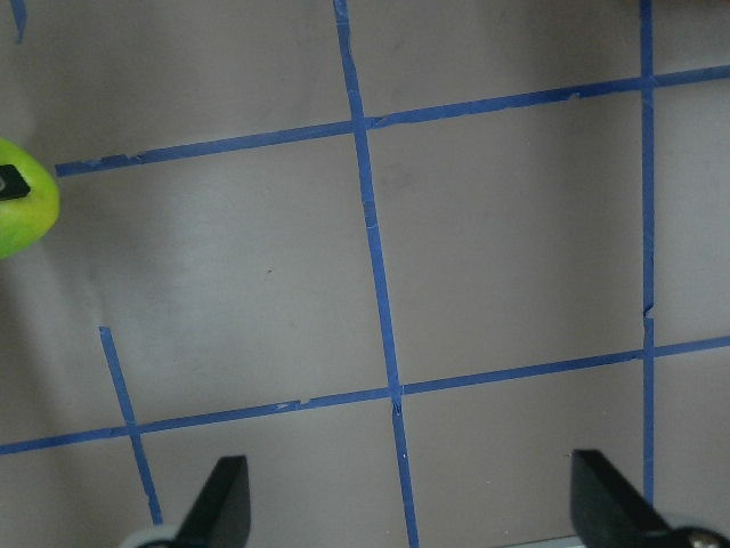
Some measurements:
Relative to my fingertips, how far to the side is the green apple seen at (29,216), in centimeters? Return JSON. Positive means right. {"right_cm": -24.7}
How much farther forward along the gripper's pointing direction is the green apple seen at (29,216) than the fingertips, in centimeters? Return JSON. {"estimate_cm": 21.5}
